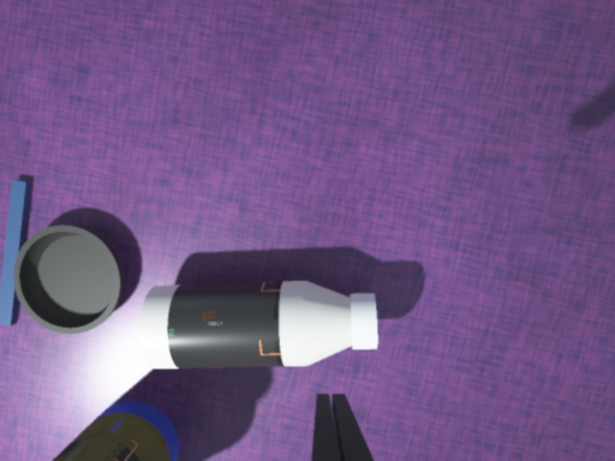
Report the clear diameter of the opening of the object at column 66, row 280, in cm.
5.8 centimeters

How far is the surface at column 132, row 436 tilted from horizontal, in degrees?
90 deg

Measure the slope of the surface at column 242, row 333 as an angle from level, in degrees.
6 deg

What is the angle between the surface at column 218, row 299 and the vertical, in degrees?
38 deg

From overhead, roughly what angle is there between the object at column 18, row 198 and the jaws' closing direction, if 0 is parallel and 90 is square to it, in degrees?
80 deg

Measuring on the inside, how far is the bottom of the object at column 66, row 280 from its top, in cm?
1.2 centimeters

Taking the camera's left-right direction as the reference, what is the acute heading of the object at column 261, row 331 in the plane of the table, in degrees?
3 deg

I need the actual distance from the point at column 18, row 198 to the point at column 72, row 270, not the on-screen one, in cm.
5.4 centimeters

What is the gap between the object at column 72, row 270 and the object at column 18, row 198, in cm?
0.7 centimeters

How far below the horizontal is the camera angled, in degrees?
83 deg

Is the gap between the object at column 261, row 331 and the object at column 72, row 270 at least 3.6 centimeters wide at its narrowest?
no

